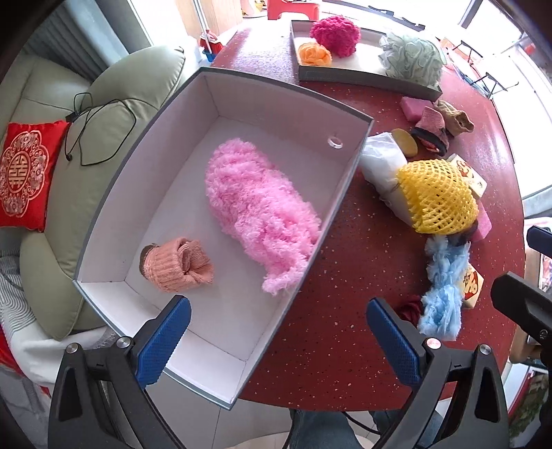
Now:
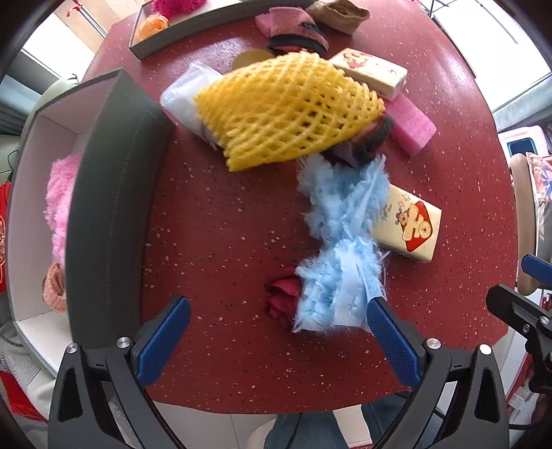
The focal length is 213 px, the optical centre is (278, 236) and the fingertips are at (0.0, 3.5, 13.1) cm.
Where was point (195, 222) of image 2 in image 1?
[355, 250]
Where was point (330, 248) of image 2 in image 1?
[439, 288]
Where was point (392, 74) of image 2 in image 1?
[480, 186]
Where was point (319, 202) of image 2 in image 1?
[438, 261]
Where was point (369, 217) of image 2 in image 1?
[460, 275]
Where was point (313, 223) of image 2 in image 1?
[432, 272]
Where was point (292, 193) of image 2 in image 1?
[415, 250]
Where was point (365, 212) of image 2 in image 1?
[460, 272]
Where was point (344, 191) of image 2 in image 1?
[452, 258]
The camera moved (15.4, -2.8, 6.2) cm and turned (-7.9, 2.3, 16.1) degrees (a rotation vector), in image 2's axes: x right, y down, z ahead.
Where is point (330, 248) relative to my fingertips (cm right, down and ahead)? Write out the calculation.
Same point in image 1: (439, 288)
Lens distortion: too large to triangulate
Depth ≈ 14.2 cm
Right of the camera = (x − centre x) × depth ÷ focal length = (330 − 278) × 14.2 ÷ 213 = 3.5 cm
Down from the camera = (y − centre y) × depth ÷ focal length = (248 − 236) × 14.2 ÷ 213 = 0.8 cm
From the fingertips = (right, down, depth) − fingertips = (3.5, 0.8, 14.2) − (0.0, 3.5, 13.1) = (3.5, -2.7, 1.1) cm
Between the fingers? no
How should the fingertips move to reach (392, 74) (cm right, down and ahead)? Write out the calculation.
Same point in image 1: (480, 186)
Lens distortion: too large to triangulate
Depth ≈ 14.0 cm
Right of the camera ≈ 11.1 cm
Down from the camera ≈ -15.7 cm
From the fingertips = (right, down, depth) − fingertips = (11.1, -15.7, 14.0) − (0.0, 3.5, 13.1) = (11.1, -19.2, 0.9) cm
Between the fingers? no
